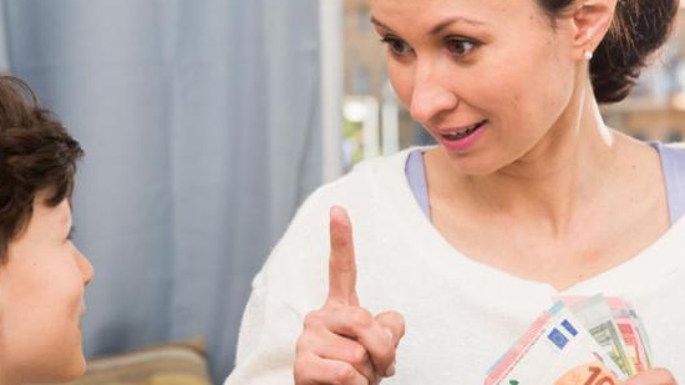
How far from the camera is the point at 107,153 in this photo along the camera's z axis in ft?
9.25

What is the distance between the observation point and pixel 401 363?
5.77 ft

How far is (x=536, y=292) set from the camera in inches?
68.2

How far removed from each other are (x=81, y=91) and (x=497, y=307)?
1.36m

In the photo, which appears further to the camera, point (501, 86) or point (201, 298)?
point (201, 298)

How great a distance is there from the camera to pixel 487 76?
1.64 m

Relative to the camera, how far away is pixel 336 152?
123 inches

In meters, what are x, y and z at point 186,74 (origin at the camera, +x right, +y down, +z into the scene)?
(-0.32, -0.24, 2.92)

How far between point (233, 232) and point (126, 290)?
248 millimetres

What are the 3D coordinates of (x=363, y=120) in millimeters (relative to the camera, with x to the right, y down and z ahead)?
(46, -163, 3236)

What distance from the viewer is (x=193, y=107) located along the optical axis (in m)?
2.91

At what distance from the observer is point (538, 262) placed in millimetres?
1789

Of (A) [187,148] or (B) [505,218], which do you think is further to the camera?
(A) [187,148]

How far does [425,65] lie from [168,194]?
1332 mm

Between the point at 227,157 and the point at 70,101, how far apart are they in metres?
0.34

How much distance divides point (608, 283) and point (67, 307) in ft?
2.37

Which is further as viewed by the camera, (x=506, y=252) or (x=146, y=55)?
(x=146, y=55)

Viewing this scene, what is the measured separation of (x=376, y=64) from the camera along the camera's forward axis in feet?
10.5

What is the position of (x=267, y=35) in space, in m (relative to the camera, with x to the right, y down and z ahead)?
(-0.15, -0.32, 2.89)

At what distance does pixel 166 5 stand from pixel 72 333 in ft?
5.48

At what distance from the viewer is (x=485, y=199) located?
1857mm
